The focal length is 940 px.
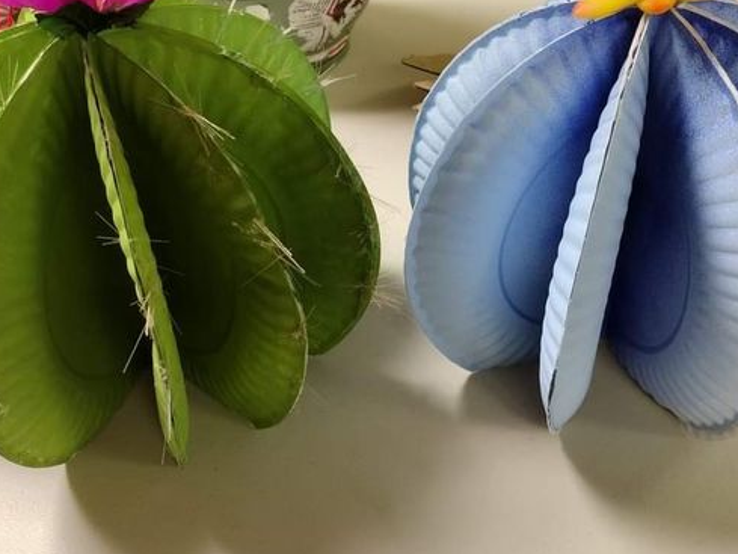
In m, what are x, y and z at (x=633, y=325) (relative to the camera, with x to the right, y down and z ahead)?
(0.11, 0.02, 0.39)

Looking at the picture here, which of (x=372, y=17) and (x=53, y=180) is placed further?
(x=372, y=17)

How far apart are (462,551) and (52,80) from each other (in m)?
0.22

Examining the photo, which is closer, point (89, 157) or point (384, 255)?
point (89, 157)

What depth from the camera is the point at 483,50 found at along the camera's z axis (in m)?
0.38

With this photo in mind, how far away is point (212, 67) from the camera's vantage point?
337mm

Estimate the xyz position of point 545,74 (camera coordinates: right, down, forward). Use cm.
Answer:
(6, -7, 34)

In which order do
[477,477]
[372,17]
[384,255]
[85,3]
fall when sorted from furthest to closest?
1. [372,17]
2. [384,255]
3. [477,477]
4. [85,3]

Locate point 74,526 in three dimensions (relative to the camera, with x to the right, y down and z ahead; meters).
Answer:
(-0.11, 0.10, 0.36)

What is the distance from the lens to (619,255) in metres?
0.38

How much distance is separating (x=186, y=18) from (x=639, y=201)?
0.20m

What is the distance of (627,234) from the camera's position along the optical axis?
0.37 meters

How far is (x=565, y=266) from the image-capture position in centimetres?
34

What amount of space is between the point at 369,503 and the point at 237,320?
0.29 feet

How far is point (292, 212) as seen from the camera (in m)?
0.38

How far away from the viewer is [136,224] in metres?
0.32

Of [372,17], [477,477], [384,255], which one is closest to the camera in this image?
[477,477]

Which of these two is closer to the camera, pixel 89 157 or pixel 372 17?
pixel 89 157

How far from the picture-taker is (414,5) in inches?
30.3

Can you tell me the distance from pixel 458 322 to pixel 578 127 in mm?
92

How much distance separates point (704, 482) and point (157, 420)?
0.74ft

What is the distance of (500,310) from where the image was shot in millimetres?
388

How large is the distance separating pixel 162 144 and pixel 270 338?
3.3 inches
